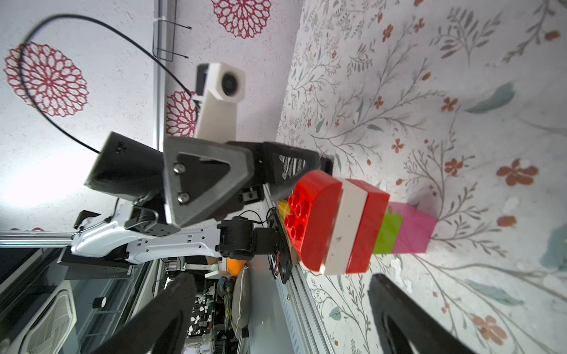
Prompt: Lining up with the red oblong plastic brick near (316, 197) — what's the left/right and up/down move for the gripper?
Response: Slide 2.2cm right and 1.8cm up.

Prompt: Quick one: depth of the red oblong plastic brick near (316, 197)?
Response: Somewhere near 12.8cm.

